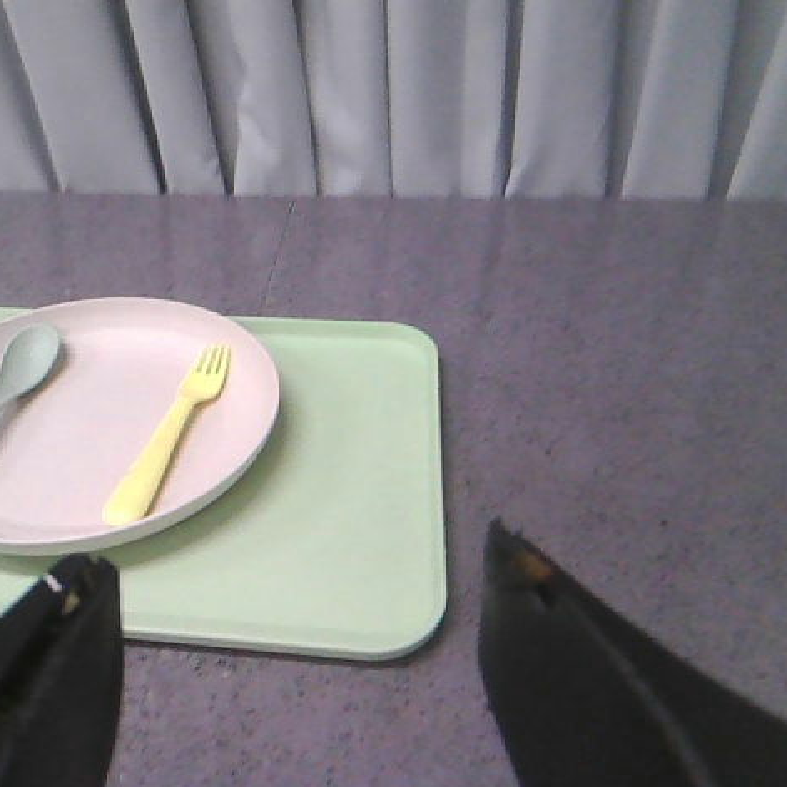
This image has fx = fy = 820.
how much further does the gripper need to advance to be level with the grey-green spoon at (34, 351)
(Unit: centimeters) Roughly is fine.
41 centimeters
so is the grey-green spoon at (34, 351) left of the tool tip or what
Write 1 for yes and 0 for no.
1
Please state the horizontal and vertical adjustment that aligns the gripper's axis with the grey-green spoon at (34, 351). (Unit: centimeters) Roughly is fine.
16 centimeters left and 10 centimeters down
